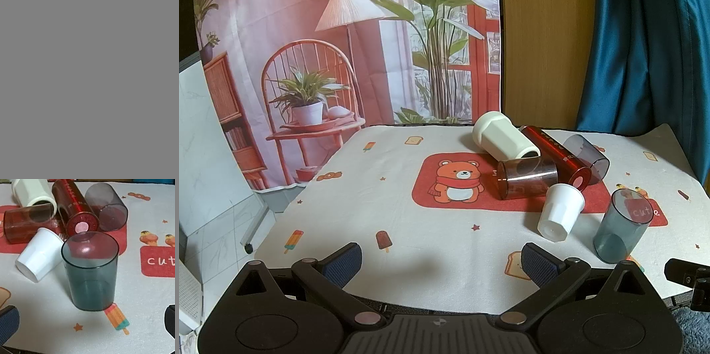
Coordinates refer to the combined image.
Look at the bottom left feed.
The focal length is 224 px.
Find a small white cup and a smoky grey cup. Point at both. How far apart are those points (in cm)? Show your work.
Small white cup: pixel (40, 254), depth ≈ 32.1 cm
Smoky grey cup: pixel (105, 206), depth ≈ 40.0 cm
Gap in the image plane ≈ 13.2 cm
Depth gap = 40.0 - 32.1 = 7.9 cm
Total distance = √(gap in the image plane² + depth gap²) = √(13.2² + 7.9²) = 15.4 cm
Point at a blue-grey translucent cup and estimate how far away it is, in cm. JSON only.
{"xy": [90, 272], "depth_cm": 24.4}
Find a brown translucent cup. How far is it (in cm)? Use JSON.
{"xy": [27, 226], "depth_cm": 38.2}
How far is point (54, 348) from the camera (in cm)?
26.0
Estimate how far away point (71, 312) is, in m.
0.302
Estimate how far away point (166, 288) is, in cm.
32.5
